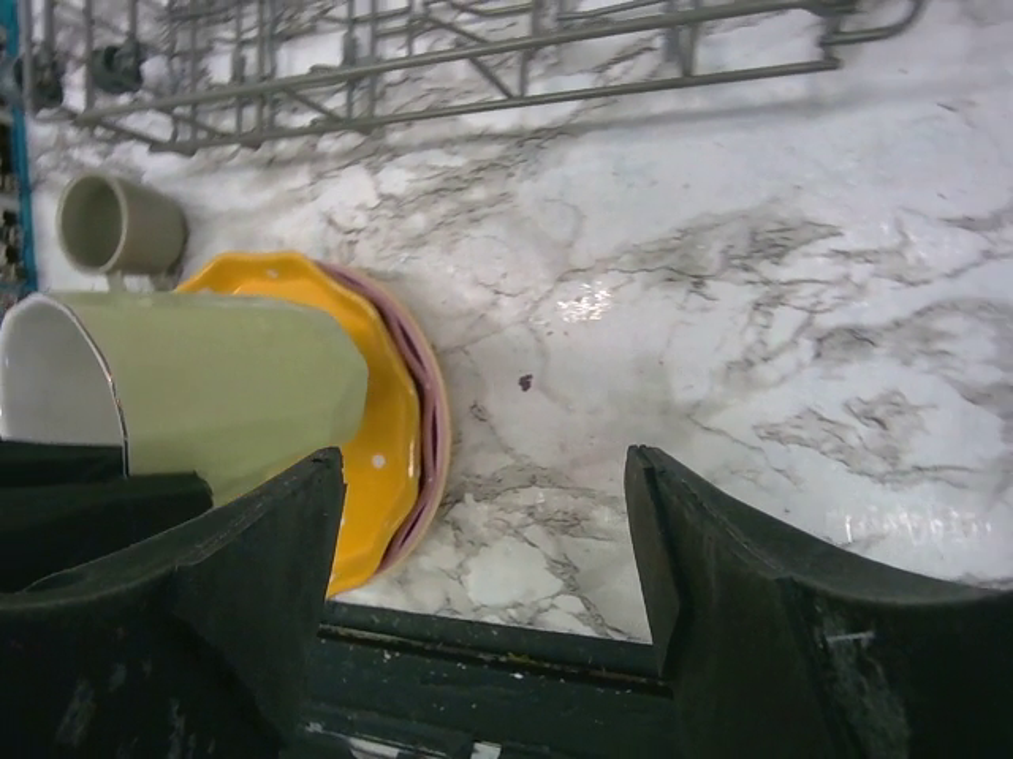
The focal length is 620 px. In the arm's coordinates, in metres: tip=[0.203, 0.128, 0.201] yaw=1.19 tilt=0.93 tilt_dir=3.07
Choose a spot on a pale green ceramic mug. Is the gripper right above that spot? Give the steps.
Pale green ceramic mug: at (223, 388)
Going straight down, the gripper lands at: (641, 418)
Gap right in the image ≈ -0.105 m
Gap up in the image ≈ 0.019 m
Image right, in the arm's axes = (cos(yaw), sin(yaw)) = (cos(1.19), sin(1.19)) = (0.372, 0.928)
Image up, in the arm's axes = (-sin(yaw), cos(yaw)) = (-0.928, 0.372)
Move = gap right × image right + gap up × image up = -0.105 × (0.372, 0.928) + 0.019 × (-0.928, 0.372) = (-0.057, -0.090) m
New position = tip + move = (0.203, 0.128) + (-0.057, -0.090) = (0.146, 0.038) m
Distance to move = √((-0.057)² + (-0.090)²) = 0.107 m
Lined up (within 0.02 m)? 0.107 ≥ 0.02, so no
